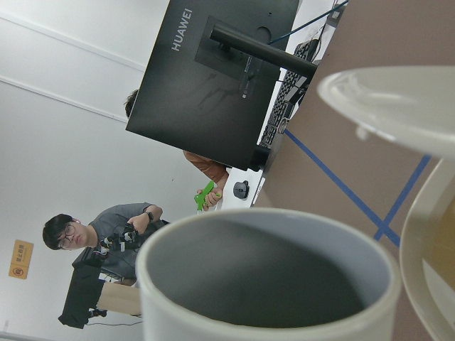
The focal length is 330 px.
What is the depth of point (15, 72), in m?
2.340
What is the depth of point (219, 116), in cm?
81.6
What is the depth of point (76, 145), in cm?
258.9
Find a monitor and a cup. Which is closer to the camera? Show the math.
Monitor: at (202, 99), depth ≈ 80.1 cm
Cup: at (245, 273), depth ≈ 15.3 cm
Depths: 15.3 < 80.1
Answer: cup
